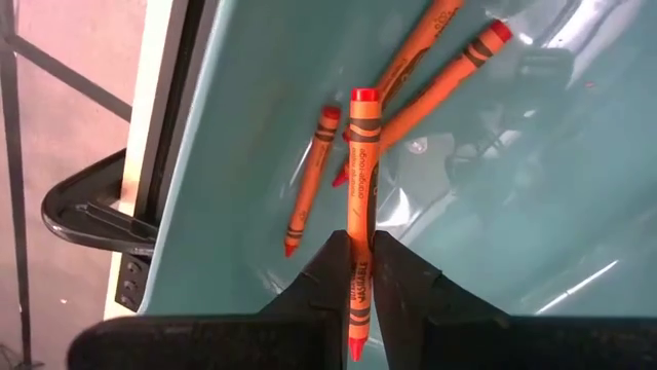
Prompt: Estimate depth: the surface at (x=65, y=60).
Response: 117.8 cm

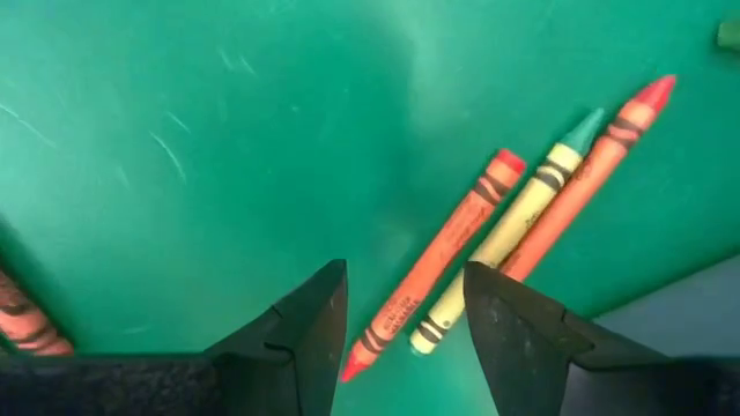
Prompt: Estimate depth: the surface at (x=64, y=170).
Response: 9.9 cm

